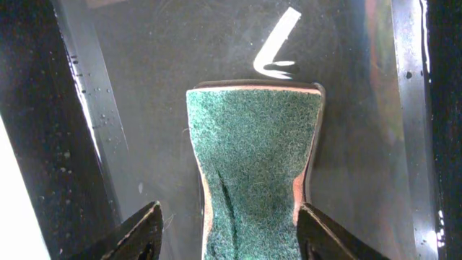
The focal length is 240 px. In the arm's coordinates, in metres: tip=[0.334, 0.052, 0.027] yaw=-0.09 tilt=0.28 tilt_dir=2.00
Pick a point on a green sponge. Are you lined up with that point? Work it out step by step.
Green sponge: at (253, 159)
Going straight down, the gripper lands at: (230, 206)
Gap right in the image ≈ 0.009 m
Gap up in the image ≈ 0.022 m
Image right, in the arm's axes = (cos(yaw), sin(yaw)) = (cos(-0.09), sin(-0.09)) = (0.996, -0.090)
Image up, in the arm's axes = (-sin(yaw), cos(yaw)) = (0.090, 0.996)
Move = gap right × image right + gap up × image up = 0.009 × (0.996, -0.090) + 0.022 × (0.090, 0.996) = (0.011, 0.021) m
Target = tip + move = (0.334, 0.052) + (0.011, 0.021) = (0.345, 0.073) m
Distance to move = √(0.011² + 0.021²) = 0.024 m
Lined up (within 0.02 m)? 0.024 ≥ 0.02, so no
